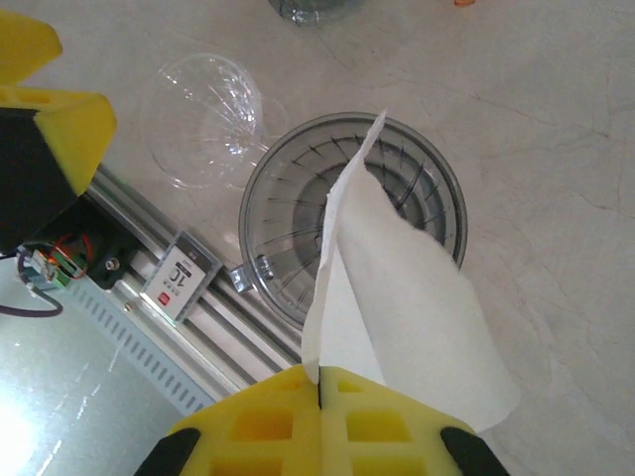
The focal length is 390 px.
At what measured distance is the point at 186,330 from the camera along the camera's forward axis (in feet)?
1.343

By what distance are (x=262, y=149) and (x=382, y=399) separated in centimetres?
32.5

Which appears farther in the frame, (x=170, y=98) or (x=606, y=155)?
(x=170, y=98)

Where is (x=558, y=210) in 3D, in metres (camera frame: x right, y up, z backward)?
(0.193, 0.023, -0.304)

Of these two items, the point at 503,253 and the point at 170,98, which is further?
the point at 170,98

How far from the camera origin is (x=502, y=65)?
1.013 feet

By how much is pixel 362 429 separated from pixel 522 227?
292 millimetres

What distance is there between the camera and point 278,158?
191 mm

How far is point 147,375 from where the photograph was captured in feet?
1.400

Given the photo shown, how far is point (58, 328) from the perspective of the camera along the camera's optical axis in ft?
1.504

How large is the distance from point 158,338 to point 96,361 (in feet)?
0.303

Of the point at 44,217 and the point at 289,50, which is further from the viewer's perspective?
the point at 289,50

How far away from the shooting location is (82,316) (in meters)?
0.447

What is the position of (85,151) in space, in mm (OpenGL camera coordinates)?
(-87, 34, -149)

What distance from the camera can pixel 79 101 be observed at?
145 mm

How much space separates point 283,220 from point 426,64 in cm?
21.2

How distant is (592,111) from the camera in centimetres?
29.3
